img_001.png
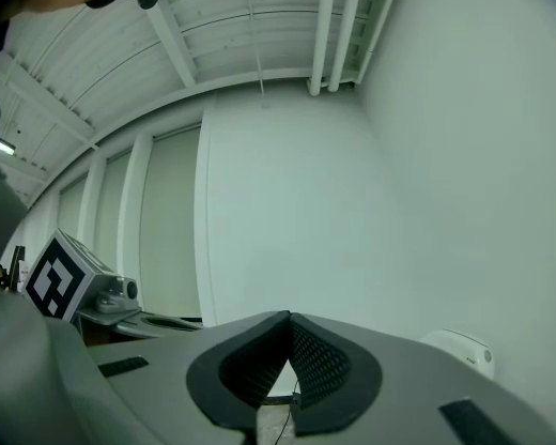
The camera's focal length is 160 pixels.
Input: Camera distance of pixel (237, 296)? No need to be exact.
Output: 36 inches
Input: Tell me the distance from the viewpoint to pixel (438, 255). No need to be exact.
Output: 25 inches
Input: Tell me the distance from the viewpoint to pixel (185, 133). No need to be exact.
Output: 55 inches
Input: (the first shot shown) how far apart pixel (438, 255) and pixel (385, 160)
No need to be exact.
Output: 30 inches
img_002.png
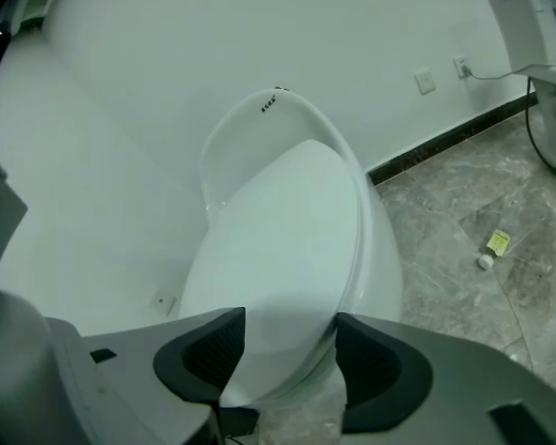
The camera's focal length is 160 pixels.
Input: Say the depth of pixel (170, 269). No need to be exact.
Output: 24 inches
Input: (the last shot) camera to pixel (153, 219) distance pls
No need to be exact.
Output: 25 inches
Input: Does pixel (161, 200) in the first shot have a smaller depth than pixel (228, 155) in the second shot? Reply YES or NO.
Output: NO
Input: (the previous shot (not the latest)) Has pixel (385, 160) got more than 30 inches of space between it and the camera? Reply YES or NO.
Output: YES
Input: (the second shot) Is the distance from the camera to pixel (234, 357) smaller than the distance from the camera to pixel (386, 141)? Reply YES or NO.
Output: YES
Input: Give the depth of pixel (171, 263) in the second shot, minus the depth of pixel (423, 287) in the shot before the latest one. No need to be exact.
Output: -5 inches
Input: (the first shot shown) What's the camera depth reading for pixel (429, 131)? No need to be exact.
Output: 23 inches
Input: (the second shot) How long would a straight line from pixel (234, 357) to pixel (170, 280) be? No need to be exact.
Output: 27 inches
